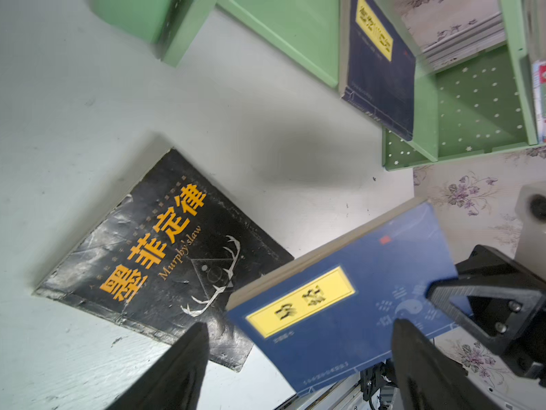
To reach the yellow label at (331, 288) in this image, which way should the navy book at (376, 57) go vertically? Down.
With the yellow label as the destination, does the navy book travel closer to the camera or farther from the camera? Closer.
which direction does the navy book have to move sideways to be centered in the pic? Left.
